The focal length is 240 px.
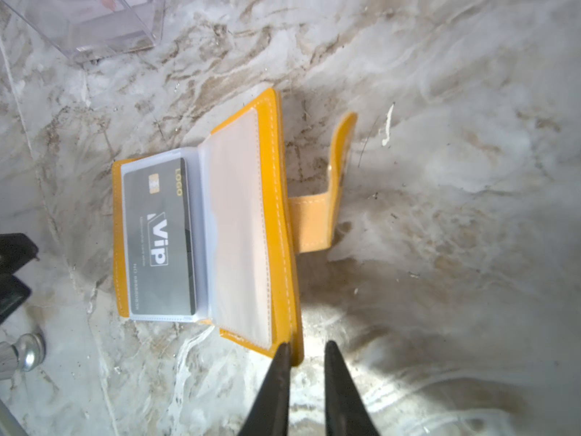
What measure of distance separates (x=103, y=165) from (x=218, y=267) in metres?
0.14

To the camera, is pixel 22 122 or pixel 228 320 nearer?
pixel 228 320

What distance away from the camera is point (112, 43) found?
19.6 cm

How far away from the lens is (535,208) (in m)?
0.09

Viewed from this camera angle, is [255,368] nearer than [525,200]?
No

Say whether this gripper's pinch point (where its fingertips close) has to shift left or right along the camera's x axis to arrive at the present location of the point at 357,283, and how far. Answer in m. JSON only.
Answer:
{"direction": "right", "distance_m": 0.027}

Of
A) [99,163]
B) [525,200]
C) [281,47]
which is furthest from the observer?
[99,163]

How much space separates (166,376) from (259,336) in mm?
108

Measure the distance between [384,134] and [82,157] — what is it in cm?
23.9

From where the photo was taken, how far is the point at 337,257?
0.403 ft

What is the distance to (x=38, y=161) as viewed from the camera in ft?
0.80

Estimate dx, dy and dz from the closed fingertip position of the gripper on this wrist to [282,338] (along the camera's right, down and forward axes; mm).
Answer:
(-9, -6, 1)

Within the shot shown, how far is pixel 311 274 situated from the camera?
12.9 cm

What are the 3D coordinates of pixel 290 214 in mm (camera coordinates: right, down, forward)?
(0, -1, 97)

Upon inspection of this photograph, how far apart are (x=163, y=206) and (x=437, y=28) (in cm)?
16.8

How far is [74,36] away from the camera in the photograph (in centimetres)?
21.1

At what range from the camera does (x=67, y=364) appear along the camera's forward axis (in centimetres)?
21.6

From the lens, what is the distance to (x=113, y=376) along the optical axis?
19.3 cm

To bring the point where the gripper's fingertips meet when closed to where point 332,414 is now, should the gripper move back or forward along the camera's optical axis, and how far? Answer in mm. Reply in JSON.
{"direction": "back", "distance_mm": 29}

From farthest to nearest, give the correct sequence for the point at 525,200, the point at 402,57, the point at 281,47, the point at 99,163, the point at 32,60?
the point at 32,60
the point at 99,163
the point at 281,47
the point at 402,57
the point at 525,200

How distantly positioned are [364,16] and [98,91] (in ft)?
0.69

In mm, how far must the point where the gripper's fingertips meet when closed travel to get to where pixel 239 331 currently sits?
36

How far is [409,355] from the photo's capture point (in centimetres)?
10.8

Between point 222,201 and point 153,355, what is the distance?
123 millimetres

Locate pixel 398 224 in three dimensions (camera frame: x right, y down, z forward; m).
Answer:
(0.051, 0.003, 0.111)

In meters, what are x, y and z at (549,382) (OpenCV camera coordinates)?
(0.099, 0.059, 0.087)

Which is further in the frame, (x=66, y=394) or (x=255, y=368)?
(x=66, y=394)
